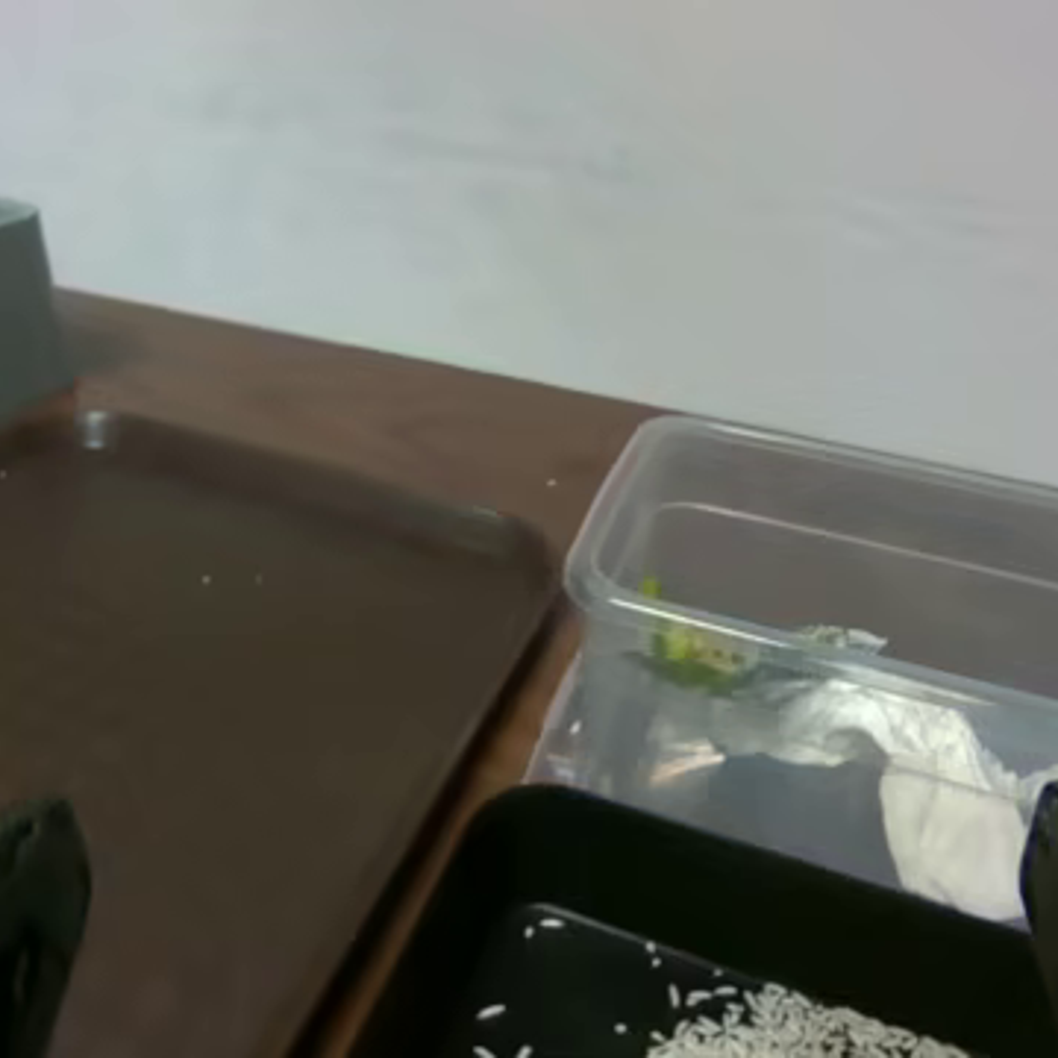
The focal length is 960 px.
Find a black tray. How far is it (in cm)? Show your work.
Position in the image: (750, 921)
Edges: (421, 922), (991, 922)
Apparent size = 991 - 421 = 570 px
Physical size ≈ 14.8 cm
Depth = focal length × physical size / apparent size = 960 × 14.8 / 570 = 24.9 cm
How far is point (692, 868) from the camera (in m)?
0.265
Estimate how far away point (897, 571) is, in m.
0.353
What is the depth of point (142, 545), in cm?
43.0
